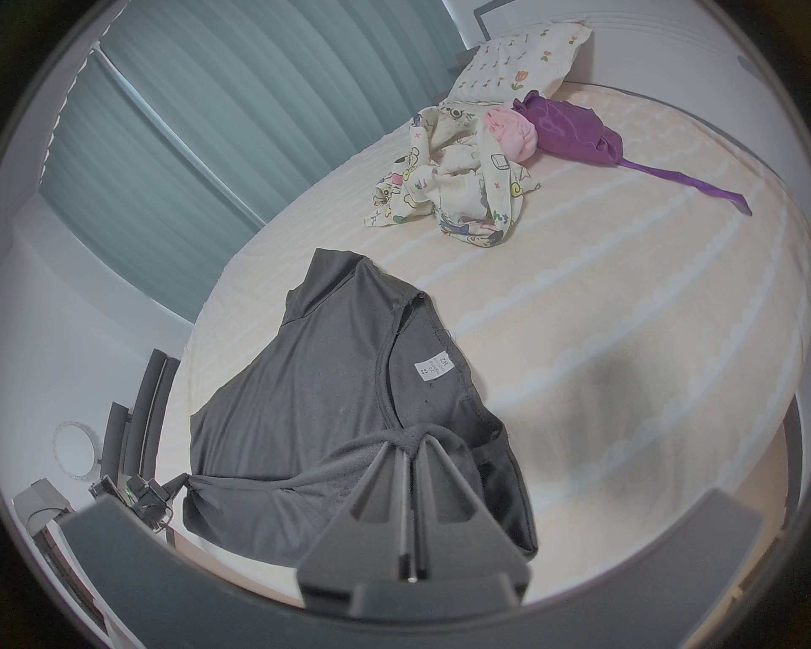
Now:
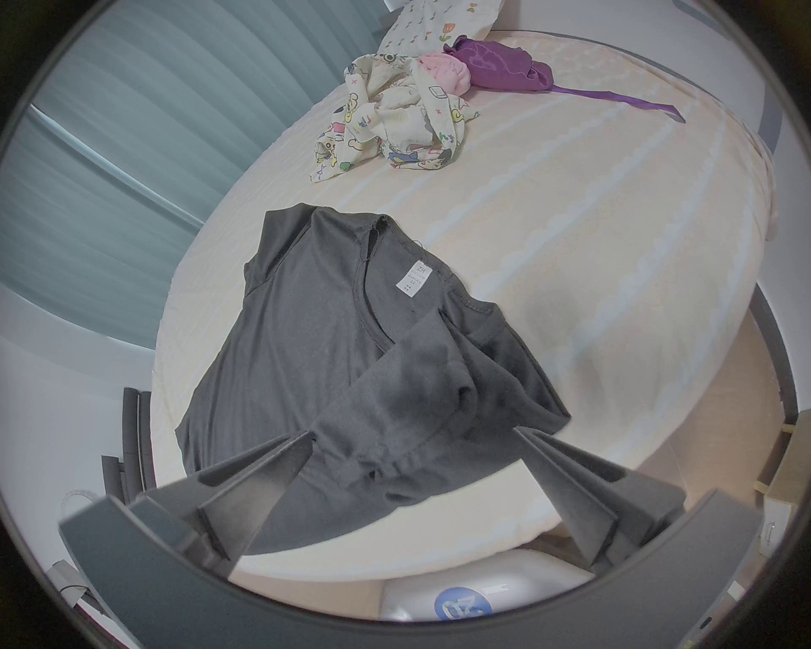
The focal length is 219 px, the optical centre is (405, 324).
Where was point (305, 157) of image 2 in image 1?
[365, 193]
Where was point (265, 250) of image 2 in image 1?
[309, 286]
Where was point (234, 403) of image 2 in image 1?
[250, 419]
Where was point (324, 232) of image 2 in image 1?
[364, 287]
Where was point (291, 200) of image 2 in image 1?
[343, 237]
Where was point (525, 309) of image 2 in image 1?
[533, 436]
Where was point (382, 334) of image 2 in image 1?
[393, 414]
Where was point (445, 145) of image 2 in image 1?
[498, 225]
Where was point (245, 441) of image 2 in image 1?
[251, 457]
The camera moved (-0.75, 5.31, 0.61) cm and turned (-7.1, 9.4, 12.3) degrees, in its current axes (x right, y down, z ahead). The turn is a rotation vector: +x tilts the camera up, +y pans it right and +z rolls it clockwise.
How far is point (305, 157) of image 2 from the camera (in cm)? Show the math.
Same point in image 1: (365, 193)
Lens distortion: too large to triangulate
Depth by eye ~ 43.0 cm
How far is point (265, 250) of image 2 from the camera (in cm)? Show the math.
Same point in image 1: (309, 286)
Lens distortion: too large to triangulate
Depth by eye ~ 28.6 cm
